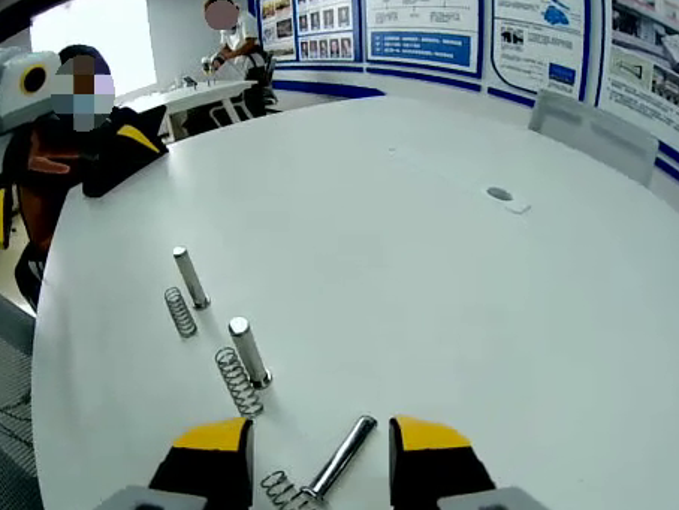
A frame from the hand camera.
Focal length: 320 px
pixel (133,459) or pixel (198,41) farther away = pixel (198,41)
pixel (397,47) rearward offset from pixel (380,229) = 6.1 ft
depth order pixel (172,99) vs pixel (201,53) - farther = pixel (201,53)
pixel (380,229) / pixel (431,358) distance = 0.5 ft
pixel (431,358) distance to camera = 0.7 ft
